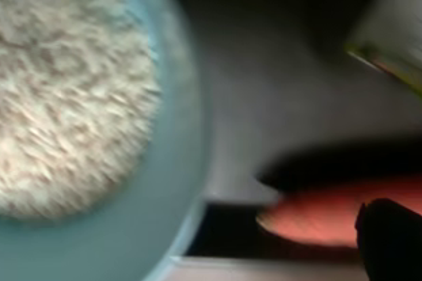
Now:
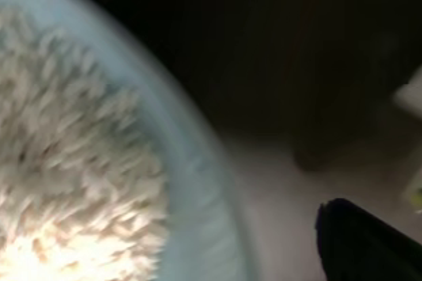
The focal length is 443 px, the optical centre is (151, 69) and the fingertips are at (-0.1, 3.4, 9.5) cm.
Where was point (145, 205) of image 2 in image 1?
[139, 78]
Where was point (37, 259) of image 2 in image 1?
[51, 122]
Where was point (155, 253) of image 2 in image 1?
[150, 118]
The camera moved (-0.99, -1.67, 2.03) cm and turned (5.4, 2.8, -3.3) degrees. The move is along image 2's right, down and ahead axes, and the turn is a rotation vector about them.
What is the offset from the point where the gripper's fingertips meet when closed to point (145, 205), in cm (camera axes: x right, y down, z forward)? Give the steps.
In image 1: (139, 78)
Lens distortion: small
Without the rotation = (139, 78) rotated by (-5.4, -2.8, 3.3) degrees = (115, 119)
Disparity in y = 119 - 205 = -86 px
Pixels from centre = 119 - 69 = 50 px
Depth = (focal length · move down - pixels from centre · move ahead) / disparity = (443 · (-1.67) - 50 · 2.03) / (-86) = (-739.81 - 101.5) / (-86) = -841.31 / (-86) = 9.8 cm
Right of the camera = (x - centre x) · depth / focal length = (145 - 151) · 9.8 / 443 = -0.1 cm
Down from the camera = (y - centre y) · depth / focal length = (205 - 69) · 9.8 / 443 = 3.0 cm
From the fingertips = (right, down, depth) - fingertips = (-0.1, 3.0, 9.8) - (-0.1, 3.4, 9.5) = (0.0, -0.4, 0.3) cm
Between the fingers? yes
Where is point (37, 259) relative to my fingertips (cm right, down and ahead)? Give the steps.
In image 1: (51, 122)
Lens distortion: small
Without the rotation = (51, 122) rotated by (-5.4, -2.8, 3.3) degrees = (22, 159)
Disparity in y = 159 - 259 = -100 px
Pixels from centre = 159 - 69 = 90 px
Depth = (focal length · move down - pixels from centre · move ahead) / disparity = (443 · (-1.67) - 90 · 2.03) / (-100) = (-739.81 - 182.7) / (-100) = -922.51 / (-100) = 9.2 cm
Right of the camera = (x - centre x) · depth / focal length = (37 - 151) · 9.2 / 443 = -2.4 cm
Down from the camera = (y - centre y) · depth / focal length = (259 - 69) · 9.2 / 443 = 3.9 cm
From the fingertips = (right, down, depth) - fingertips = (-2.4, 3.9, 9.2) - (-0.1, 3.4, 9.5) = (-2.3, 0.5, -0.3) cm
Between the fingers? maybe
